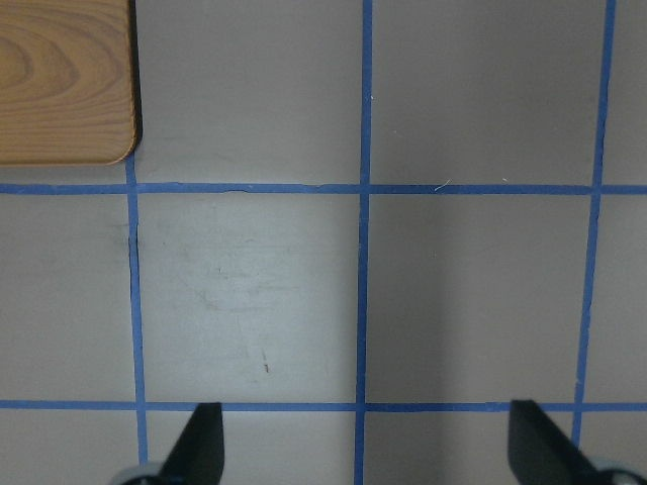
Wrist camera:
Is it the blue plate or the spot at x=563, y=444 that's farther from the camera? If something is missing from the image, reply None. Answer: None
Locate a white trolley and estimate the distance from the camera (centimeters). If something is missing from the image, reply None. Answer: None
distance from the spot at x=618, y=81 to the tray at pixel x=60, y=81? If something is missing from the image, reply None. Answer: 56.0 centimetres.
